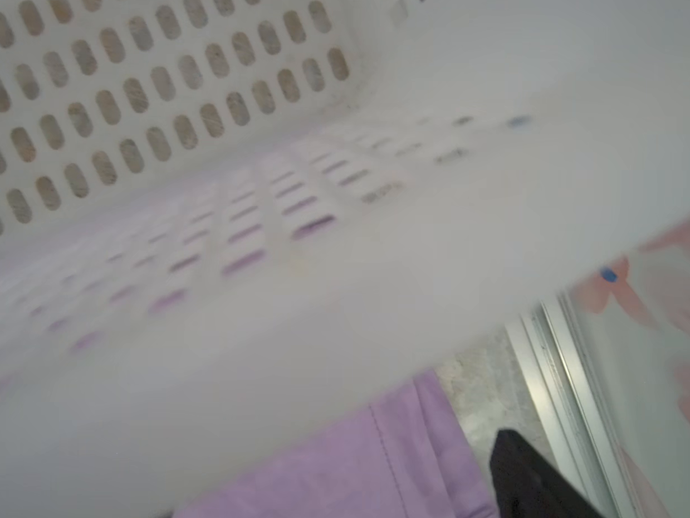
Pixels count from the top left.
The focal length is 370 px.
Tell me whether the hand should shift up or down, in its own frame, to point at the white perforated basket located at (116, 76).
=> Up
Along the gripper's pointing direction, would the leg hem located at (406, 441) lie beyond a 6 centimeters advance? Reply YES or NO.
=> NO
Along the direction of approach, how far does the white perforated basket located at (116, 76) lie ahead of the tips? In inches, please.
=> 2.7 inches
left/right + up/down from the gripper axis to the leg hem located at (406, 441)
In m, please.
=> Right: 0.024 meters, down: 0.047 meters
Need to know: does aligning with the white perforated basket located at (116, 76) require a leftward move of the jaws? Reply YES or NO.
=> YES
